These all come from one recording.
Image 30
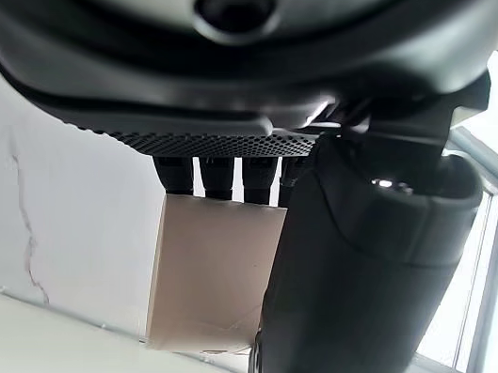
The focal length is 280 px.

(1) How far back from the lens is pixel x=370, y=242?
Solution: Approximately 2.2 inches.
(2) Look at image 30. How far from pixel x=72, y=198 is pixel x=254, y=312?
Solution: Approximately 25.8 inches.
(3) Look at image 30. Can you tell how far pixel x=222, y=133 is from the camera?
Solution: Approximately 2.6 inches.
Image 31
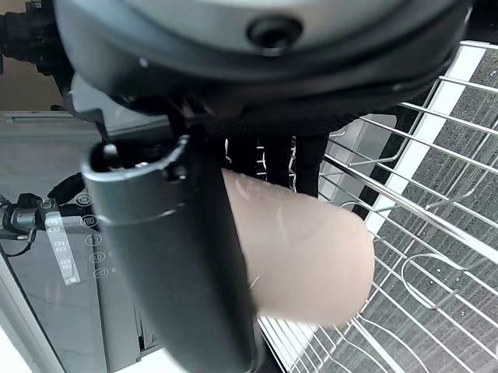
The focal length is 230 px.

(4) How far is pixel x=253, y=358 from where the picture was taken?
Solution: Approximately 3.5 inches.
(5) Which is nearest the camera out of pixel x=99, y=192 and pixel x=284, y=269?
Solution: Pixel x=99, y=192.
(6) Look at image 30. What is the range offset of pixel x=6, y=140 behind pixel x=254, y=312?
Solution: Approximately 19.5 inches.
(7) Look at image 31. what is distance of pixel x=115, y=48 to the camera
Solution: Approximately 1.7 inches.
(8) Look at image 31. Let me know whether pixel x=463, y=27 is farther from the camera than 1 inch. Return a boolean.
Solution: True
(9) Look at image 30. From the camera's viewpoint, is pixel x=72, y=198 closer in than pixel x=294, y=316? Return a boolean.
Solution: False
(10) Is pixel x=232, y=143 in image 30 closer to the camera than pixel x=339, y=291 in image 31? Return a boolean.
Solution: True
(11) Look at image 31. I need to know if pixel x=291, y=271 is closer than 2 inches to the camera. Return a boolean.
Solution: False
